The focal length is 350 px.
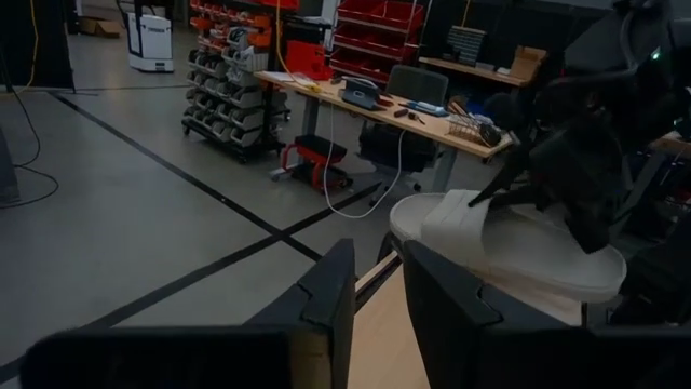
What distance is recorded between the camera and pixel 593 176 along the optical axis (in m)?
0.299

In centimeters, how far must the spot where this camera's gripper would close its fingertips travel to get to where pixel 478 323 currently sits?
5.2

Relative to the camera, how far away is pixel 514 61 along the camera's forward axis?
4196 mm

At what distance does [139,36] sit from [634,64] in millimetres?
6010

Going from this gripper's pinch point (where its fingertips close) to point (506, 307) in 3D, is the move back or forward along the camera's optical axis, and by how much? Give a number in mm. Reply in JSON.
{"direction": "back", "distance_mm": 46}

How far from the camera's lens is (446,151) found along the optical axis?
229.4 cm

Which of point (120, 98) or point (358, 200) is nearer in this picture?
point (358, 200)

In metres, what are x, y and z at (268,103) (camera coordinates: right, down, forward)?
(-0.681, -0.809, 2.995)

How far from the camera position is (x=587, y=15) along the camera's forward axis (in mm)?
3895

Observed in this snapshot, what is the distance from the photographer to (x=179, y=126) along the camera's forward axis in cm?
343.5

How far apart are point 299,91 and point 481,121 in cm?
118.9

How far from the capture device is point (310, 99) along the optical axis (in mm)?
2835

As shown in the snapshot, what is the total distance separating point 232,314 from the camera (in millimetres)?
1547

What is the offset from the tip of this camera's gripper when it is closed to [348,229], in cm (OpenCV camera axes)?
(-0.7, 19.7, 226.1)

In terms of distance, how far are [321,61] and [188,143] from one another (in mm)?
1425

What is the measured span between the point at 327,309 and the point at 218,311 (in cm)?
165.9

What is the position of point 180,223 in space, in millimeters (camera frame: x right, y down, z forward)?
(-994, 152, 2074)

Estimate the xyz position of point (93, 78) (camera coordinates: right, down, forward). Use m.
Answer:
(-3.179, -1.489, 4.322)

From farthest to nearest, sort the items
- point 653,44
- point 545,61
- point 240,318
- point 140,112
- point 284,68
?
point 545,61 > point 140,112 > point 284,68 > point 240,318 > point 653,44

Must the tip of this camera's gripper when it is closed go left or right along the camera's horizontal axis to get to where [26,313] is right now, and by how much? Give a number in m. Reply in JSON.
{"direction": "left", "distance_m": 1.267}

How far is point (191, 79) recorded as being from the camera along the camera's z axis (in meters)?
3.135

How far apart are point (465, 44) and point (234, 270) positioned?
4.069m

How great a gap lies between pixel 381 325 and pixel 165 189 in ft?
7.941

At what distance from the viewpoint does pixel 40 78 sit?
3.522 m

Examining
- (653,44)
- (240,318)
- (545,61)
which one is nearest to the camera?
(653,44)

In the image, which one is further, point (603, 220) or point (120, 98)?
point (120, 98)
